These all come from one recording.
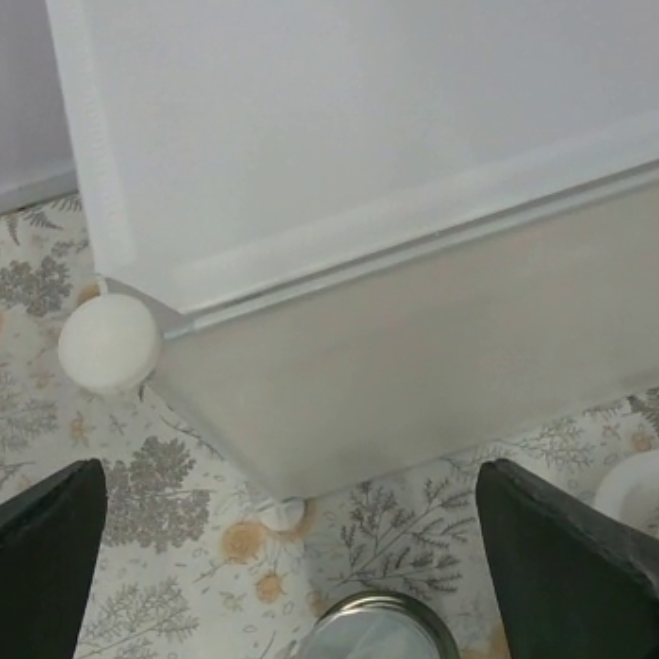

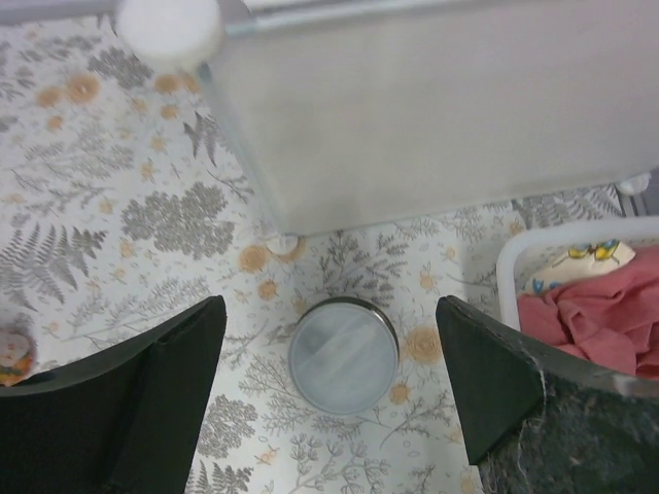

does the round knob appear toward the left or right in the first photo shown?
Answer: left
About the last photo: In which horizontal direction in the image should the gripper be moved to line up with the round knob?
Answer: left
